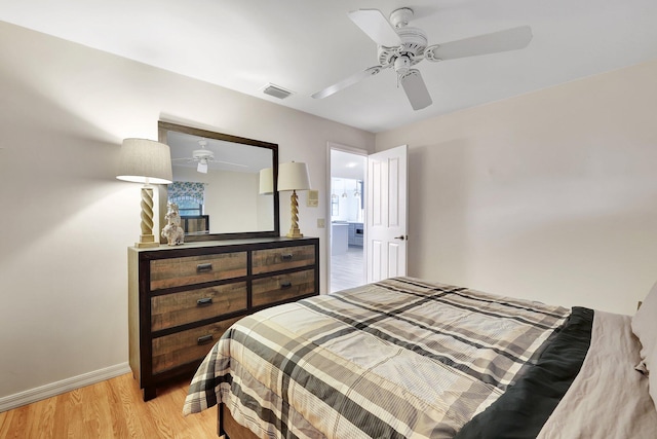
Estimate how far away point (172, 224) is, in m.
2.143
